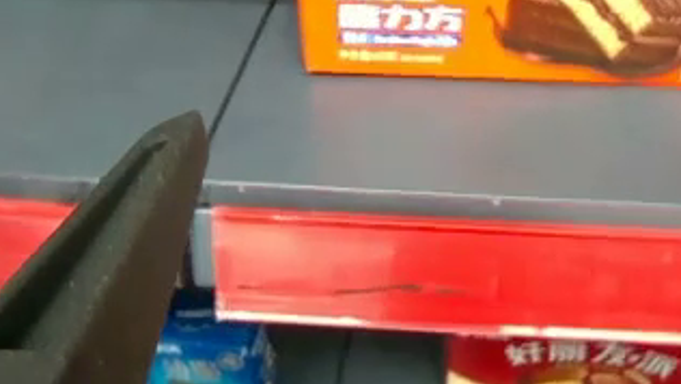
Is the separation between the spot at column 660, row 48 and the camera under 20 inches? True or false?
True
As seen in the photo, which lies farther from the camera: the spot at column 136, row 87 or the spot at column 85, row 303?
spot at column 136, row 87
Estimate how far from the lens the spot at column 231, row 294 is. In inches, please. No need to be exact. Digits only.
10
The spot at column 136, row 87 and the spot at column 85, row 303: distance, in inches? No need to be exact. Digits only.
9
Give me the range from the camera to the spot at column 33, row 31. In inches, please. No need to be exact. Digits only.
13
